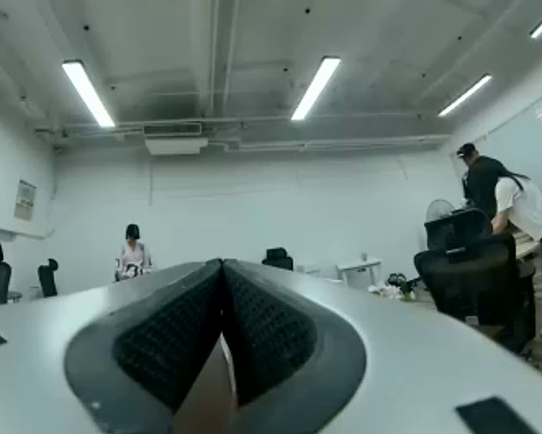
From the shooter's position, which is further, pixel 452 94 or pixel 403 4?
pixel 452 94

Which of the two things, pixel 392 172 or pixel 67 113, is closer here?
pixel 67 113

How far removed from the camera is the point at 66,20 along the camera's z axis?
4.711ft

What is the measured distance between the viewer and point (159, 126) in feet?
11.409

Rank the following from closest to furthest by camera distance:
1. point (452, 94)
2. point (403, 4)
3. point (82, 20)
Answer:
point (82, 20), point (403, 4), point (452, 94)

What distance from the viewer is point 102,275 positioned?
374.1 cm

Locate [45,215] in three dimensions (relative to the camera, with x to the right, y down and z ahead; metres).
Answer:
(-3.974, 0.236, 3.431)

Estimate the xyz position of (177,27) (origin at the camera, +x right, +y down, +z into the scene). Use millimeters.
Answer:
(-1039, -2159, 2153)

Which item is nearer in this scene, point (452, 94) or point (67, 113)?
point (67, 113)

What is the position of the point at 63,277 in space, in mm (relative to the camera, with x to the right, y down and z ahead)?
(-3507, 1301, 3548)

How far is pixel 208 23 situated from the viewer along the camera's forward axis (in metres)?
2.081

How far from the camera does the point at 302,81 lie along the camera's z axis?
3.862 metres

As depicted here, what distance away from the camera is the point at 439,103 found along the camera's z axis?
541.5 centimetres

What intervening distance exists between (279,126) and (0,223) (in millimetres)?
5044

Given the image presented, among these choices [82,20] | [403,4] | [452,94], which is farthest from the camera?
[452,94]

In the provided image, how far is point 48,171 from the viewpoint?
3.427m

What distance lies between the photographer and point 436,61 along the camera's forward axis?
3.905 metres

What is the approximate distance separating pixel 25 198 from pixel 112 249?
5.578 feet

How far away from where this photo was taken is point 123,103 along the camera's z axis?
329.6 cm

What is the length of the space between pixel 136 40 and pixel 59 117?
204.6cm

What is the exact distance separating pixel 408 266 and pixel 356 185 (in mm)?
1944

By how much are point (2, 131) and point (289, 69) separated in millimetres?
4547

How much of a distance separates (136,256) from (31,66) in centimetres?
300.0
